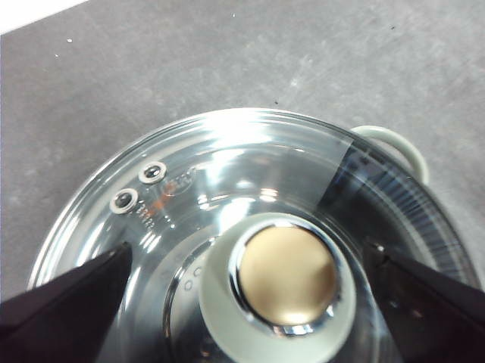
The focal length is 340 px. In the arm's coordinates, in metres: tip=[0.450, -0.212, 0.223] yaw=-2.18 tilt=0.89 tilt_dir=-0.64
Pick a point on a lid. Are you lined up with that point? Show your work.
Lid: pixel (213, 169)
Going straight down, the gripper lands at: (246, 259)
Offset right in the picture ≈ -0.022 m
Offset up in the picture ≈ 0.084 m
Picture right, in the arm's axes = (cos(yaw), sin(yaw)) = (cos(-2.18), sin(-2.18)) = (-0.572, -0.820)
Picture up, in the arm's axes = (-sin(yaw), cos(yaw)) = (0.820, -0.572)
Move = offset right * picture right + offset up * picture up = -0.022 * (-0.572, -0.820) + 0.084 * (0.820, -0.572) = (0.081, -0.030) m
Target = tip + move = (0.450, -0.212) + (0.081, -0.030) = (0.531, -0.242) m
Distance to move = sqrt(0.081^2 + (-0.030)^2) = 0.086 m
Lined up (within 0.02 m)? 0.086 >= 0.02, so no
